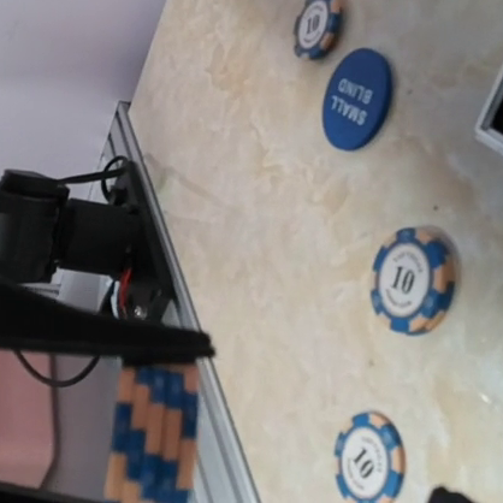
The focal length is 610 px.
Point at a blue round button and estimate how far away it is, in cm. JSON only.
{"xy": [357, 96], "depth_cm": 27.3}
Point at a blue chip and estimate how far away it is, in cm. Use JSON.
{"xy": [320, 21], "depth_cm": 30.8}
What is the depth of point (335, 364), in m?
0.26
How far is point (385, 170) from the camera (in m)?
0.25
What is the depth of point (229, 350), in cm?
35.6
